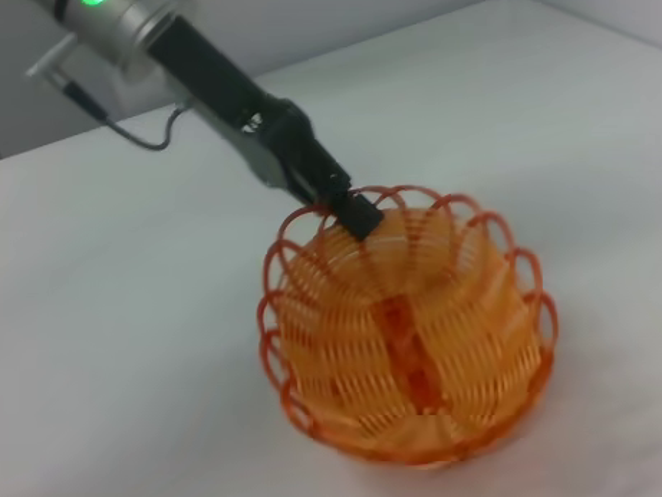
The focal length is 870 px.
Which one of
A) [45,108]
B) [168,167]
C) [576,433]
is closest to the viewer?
[576,433]

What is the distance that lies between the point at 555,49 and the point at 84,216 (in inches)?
17.69

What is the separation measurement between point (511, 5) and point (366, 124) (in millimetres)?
277

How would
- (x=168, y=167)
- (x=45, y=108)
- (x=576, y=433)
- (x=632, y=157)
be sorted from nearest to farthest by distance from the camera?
(x=576, y=433)
(x=632, y=157)
(x=168, y=167)
(x=45, y=108)

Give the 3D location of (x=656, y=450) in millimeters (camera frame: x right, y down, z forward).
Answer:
(152, 94, 411)

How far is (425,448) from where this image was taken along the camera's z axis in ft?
1.319

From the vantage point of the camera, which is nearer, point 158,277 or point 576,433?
point 576,433

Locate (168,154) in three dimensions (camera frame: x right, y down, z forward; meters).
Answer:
(-0.150, -0.087, 0.801)

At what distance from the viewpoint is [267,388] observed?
0.504m

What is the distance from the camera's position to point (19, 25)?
1106mm

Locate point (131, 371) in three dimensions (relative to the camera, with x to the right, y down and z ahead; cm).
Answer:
(-12.5, 7.7, 54.6)

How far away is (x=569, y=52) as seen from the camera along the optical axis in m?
0.796

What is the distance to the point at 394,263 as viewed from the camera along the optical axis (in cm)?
49.4

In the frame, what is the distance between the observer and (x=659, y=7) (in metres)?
0.739

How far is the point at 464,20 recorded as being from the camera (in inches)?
36.43

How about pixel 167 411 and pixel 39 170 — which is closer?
pixel 167 411

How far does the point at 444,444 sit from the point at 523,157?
0.312 metres

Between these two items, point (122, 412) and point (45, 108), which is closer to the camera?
point (122, 412)

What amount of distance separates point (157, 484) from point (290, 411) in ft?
0.276

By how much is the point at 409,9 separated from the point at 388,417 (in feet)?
2.056

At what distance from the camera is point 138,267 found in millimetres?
645

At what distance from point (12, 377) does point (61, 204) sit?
23.2cm

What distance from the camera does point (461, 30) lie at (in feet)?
2.958
